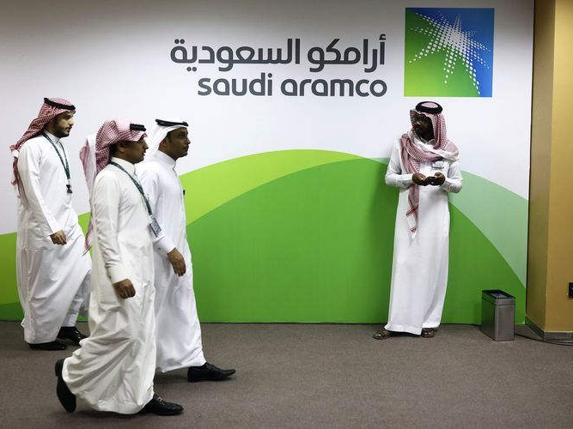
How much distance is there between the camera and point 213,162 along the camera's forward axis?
6.12m

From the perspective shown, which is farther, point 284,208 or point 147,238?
point 284,208

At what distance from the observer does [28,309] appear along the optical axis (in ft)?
17.4

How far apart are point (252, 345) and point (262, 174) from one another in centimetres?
151

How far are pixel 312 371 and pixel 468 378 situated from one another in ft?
3.35

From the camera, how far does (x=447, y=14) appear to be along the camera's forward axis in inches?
238

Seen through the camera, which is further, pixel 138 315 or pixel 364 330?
pixel 364 330

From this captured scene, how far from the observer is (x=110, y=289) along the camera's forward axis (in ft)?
11.8

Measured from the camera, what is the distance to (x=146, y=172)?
4242 mm

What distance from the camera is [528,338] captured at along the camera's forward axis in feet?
18.6

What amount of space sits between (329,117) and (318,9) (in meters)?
0.93

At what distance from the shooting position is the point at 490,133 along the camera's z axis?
6.07 meters

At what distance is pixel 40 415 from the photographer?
3.90m

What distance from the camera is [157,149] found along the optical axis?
4371mm

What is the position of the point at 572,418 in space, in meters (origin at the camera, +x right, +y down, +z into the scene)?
(1.58, 1.13, 3.91)

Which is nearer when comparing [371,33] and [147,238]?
[147,238]

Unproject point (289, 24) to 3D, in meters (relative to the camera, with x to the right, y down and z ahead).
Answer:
(0.02, -1.63, 6.06)

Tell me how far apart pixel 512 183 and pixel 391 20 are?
174 cm

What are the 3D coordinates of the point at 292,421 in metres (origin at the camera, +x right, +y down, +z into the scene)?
(0.03, 1.12, 3.82)

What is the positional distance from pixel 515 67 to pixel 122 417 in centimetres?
430

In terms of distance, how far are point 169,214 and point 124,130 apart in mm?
755
